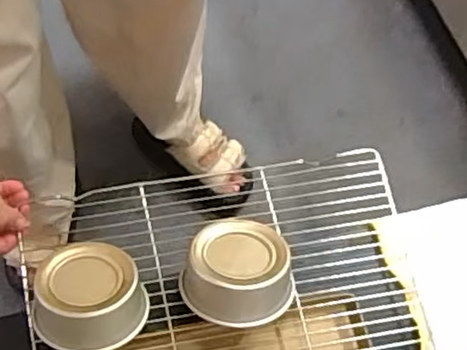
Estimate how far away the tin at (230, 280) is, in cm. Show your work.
Endpoints: (179, 281), (294, 281)
Actual size ≈ 10.8 cm
Size in the image = 294 - 179 = 115 px
Focal length ≈ 650 px
Depth = focal length · actual size / size in the image = 650 · 10.8 / 115 = 61.0 cm
